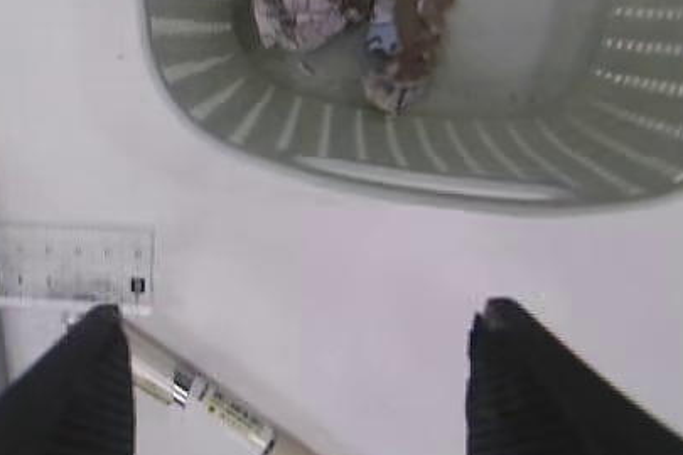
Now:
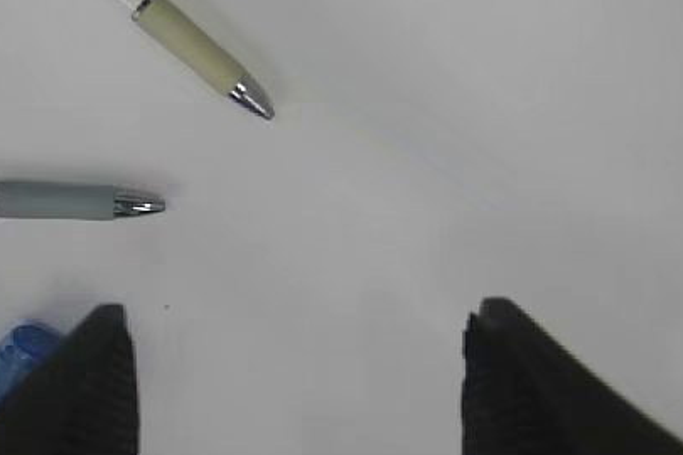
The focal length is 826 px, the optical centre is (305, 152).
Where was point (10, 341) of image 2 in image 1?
out of view
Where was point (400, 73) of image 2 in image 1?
out of view
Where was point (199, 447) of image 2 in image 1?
out of view
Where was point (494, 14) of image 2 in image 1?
hidden
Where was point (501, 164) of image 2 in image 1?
out of view
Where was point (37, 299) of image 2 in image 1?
out of view
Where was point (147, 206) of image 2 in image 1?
out of view
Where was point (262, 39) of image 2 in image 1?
out of view
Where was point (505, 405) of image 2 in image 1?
on the gripper
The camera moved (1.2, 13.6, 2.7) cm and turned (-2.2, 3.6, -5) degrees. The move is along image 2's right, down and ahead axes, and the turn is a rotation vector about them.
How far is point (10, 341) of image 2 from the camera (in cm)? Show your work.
In image 1: out of view, so can't triangulate
Estimated depth ≈ 27.3 cm
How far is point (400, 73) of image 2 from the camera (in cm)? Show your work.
In image 1: out of view, so can't triangulate
Estimated depth ≈ 27.7 cm
